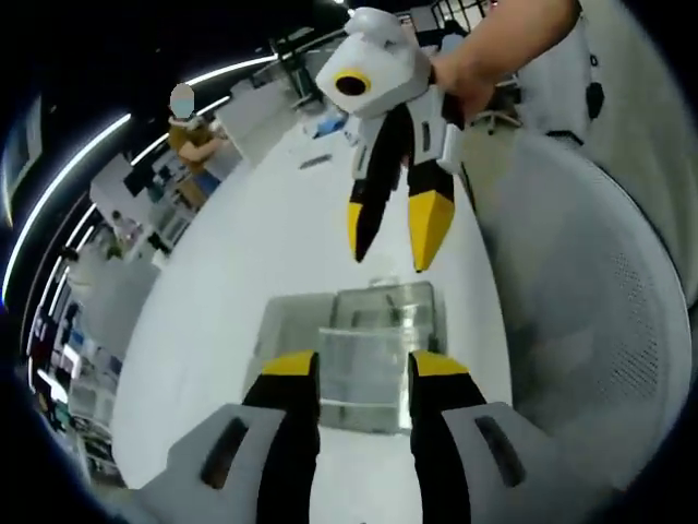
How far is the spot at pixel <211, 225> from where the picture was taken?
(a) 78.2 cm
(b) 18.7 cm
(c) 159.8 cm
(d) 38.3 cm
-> a
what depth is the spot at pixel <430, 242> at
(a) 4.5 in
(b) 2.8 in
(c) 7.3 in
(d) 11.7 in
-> a
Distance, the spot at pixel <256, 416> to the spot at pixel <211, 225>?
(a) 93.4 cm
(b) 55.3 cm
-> a
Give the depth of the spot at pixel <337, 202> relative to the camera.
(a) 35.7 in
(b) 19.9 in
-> b
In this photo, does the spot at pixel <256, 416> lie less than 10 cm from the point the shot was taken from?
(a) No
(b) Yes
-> b
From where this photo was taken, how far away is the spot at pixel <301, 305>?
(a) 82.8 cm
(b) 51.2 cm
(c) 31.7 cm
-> c
